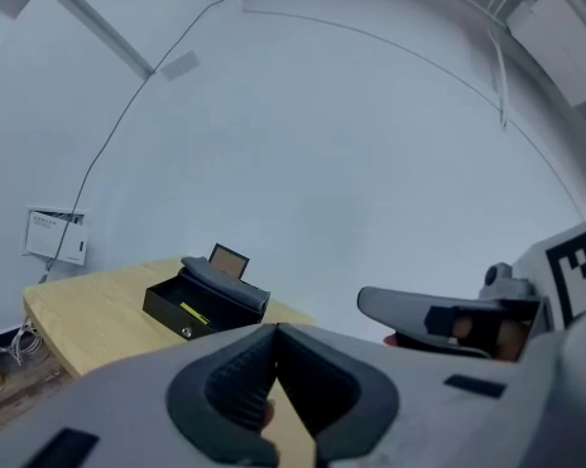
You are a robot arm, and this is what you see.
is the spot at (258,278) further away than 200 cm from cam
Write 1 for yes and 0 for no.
0

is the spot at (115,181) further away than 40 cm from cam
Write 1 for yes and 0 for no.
1

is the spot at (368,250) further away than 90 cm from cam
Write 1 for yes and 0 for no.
0

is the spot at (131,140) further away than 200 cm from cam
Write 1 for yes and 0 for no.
0

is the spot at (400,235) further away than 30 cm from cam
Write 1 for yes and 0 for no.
1

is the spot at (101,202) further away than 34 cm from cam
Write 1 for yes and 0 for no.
1

